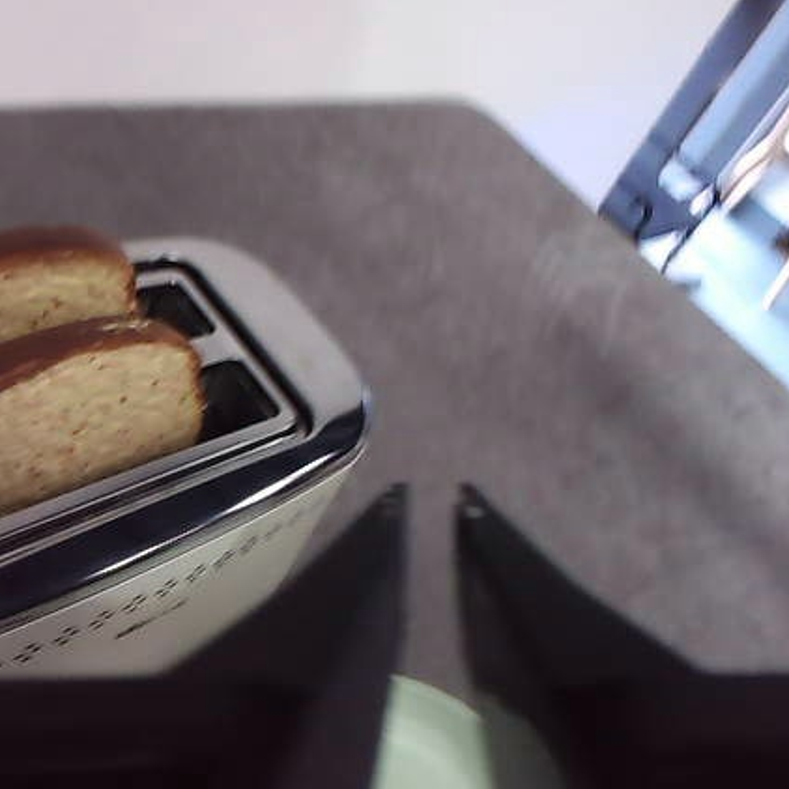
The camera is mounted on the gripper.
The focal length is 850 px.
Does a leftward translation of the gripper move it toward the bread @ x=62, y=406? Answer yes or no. Yes.
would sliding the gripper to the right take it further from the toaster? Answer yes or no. Yes.
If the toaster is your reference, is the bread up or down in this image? Up.
